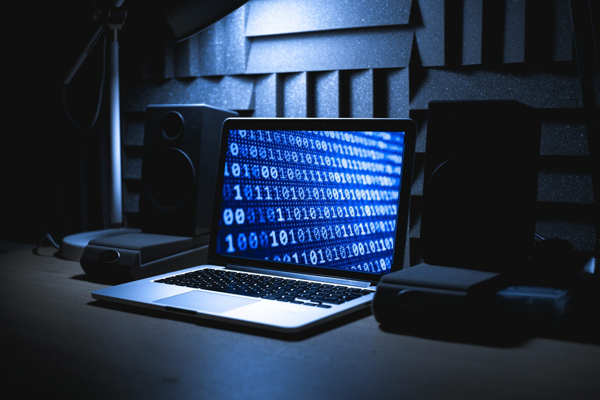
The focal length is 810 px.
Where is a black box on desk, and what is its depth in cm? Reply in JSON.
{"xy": [434, 295], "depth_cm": 86.7}
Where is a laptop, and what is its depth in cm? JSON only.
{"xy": [293, 224], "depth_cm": 107.6}
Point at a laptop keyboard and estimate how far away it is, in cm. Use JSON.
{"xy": [267, 288], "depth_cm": 99.6}
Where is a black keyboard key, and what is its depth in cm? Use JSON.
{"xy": [233, 291], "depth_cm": 98.6}
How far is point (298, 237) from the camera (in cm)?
106.9
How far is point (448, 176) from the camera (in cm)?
95.2
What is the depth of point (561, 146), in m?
1.120
